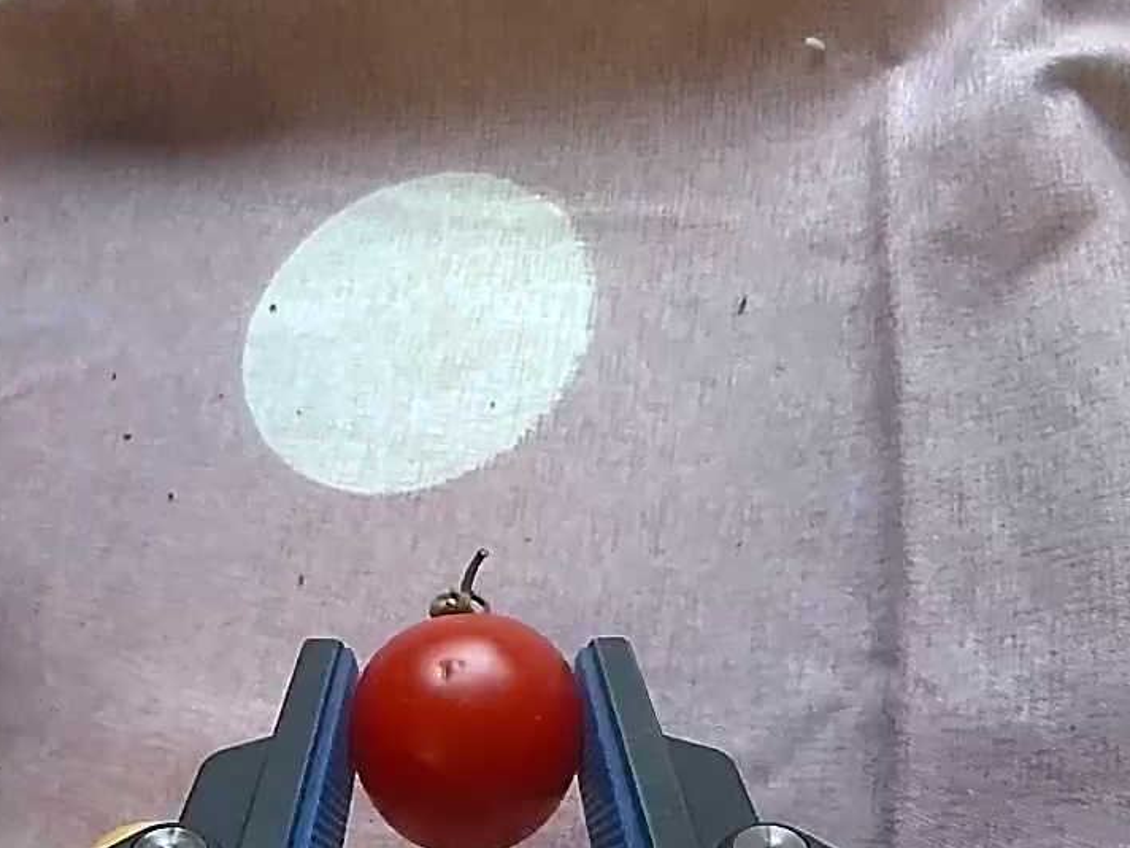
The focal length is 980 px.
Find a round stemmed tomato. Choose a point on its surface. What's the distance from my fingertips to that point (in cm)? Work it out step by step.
Where the fingertips would meet: at (476, 687), depth ~ 12.9 cm
Round stemmed tomato: at (465, 734), depth ~ 10.6 cm
Ahead = object depth - fingertip depth = 10.6 - 12.9 = -2.3 cm
Right of the fingertips ~ -0.1 cm
Down from the fingertips ~ -0.1 cm
Straight-line distance = sqrt(ahead**2 + right**2 + down**2) = sqrt((-2.3)**2 + (-0.1)**2 + (-0.1)**2) = 2.3 cm
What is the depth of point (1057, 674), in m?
0.105
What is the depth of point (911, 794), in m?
0.110
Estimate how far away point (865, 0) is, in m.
0.172
